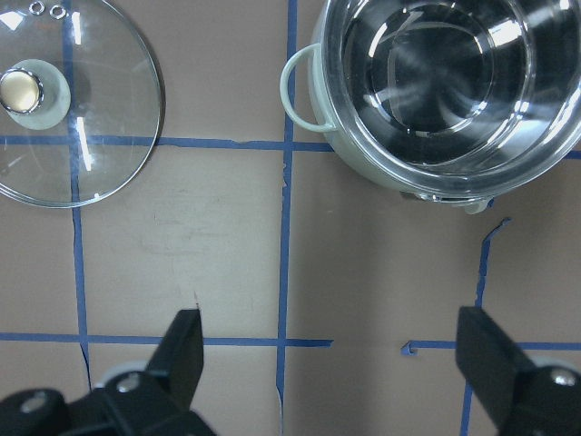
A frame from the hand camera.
1. What's the remaining forward stroke to the metal knob at (21, 86)?
about 25 cm
2. Is the pot at (447, 100) at a distance of less than 24 cm from the tips of the gripper fingers? (yes/no)
no
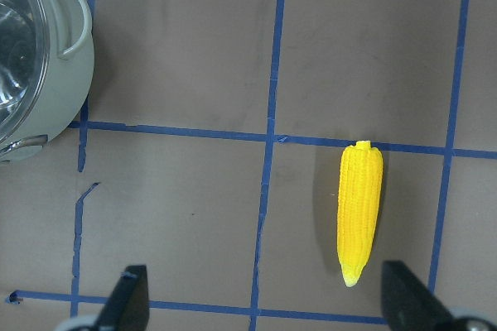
3. What's the remaining forward stroke to the corn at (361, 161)?
about 30 cm
4. Is the pot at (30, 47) at a distance of less than 30 cm from the tips of the gripper fingers? (yes/no)
no
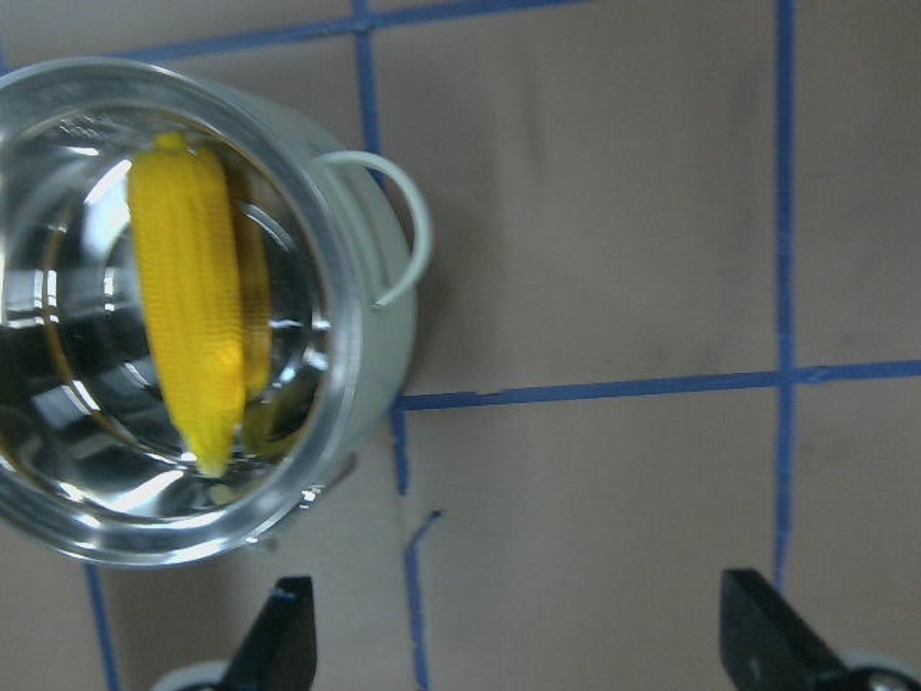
5. What's the remaining forward stroke to the corn at (196, 308)?
about 19 cm
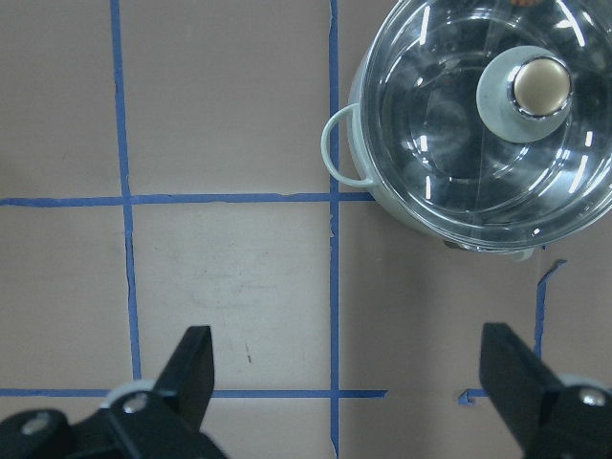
6. What's the remaining forward stroke to the metal knob at (542, 81)?
about 17 cm
